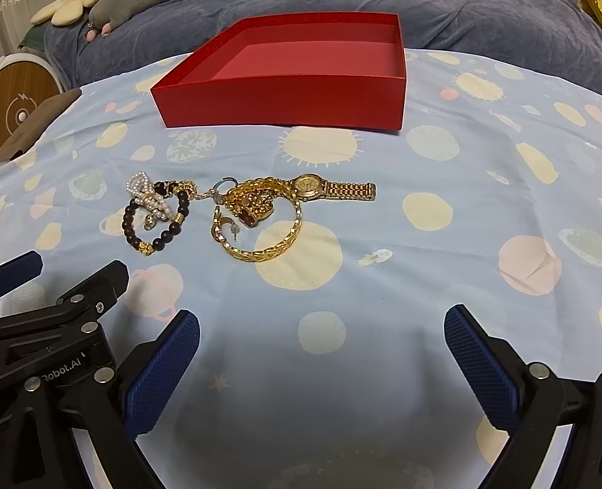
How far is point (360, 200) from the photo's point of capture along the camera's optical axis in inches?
7.74

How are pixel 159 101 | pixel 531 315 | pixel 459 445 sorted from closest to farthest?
pixel 459 445
pixel 531 315
pixel 159 101

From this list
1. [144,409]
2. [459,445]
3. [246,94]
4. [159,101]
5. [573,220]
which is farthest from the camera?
[159,101]

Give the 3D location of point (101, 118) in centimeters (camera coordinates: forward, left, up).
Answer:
(32.5, 28.1, 16.7)

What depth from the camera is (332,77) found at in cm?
20.2

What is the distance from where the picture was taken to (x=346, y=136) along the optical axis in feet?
0.77

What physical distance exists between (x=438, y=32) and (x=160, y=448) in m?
0.95

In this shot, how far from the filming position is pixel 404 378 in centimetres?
13.1

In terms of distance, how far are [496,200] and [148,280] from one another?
246 mm

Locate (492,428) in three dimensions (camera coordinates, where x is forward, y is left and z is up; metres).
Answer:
(0.106, -0.092, -0.094)

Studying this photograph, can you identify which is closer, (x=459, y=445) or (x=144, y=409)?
(x=144, y=409)

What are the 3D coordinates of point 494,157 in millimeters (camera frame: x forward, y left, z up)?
(207, -162, 70)

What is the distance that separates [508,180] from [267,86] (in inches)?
8.25

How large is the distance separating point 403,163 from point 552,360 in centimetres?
17.5

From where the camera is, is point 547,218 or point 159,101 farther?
point 159,101

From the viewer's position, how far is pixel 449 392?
0.12 metres

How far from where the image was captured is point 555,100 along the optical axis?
0.26 meters

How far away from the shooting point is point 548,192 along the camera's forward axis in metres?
0.18

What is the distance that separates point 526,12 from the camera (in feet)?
1.76

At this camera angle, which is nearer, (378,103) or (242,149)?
(378,103)

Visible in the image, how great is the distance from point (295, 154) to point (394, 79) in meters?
0.10

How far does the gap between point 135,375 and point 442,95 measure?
0.34 meters

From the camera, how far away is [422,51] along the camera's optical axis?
34.5 centimetres
